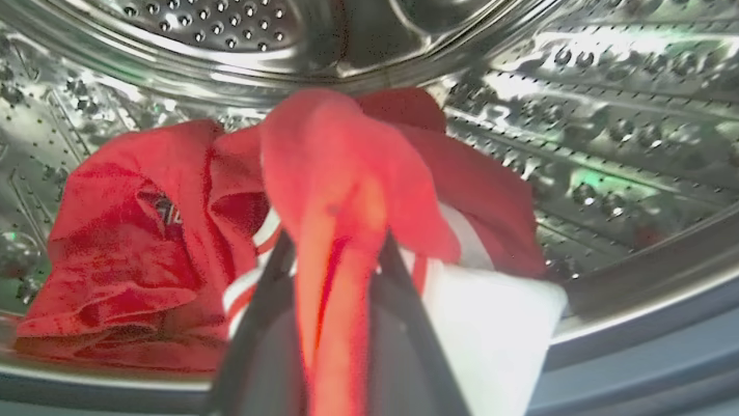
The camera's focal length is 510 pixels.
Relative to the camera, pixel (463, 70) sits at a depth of 0.415 metres.
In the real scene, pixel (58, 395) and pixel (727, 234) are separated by 0.229 metres, point to point.
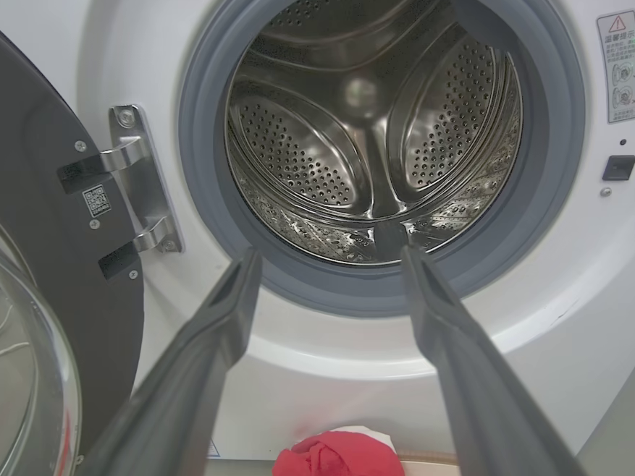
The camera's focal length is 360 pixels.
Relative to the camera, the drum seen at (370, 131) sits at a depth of 0.665 metres.
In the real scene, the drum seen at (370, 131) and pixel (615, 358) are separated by 0.502 metres, point to point.
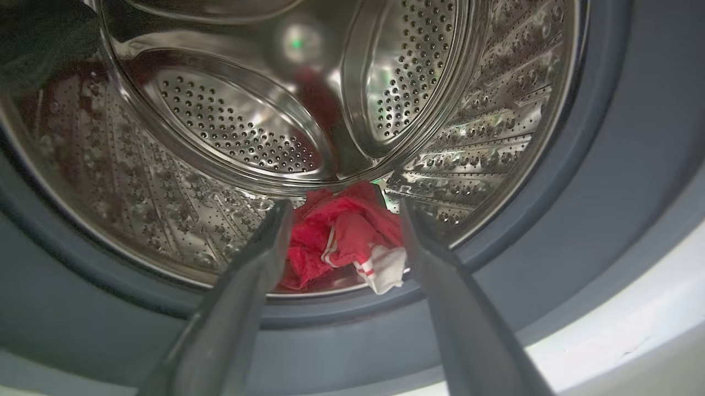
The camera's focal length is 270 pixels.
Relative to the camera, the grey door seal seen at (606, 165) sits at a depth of 0.144 metres.
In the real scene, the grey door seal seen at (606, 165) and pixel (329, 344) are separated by 0.221 metres, point to point.
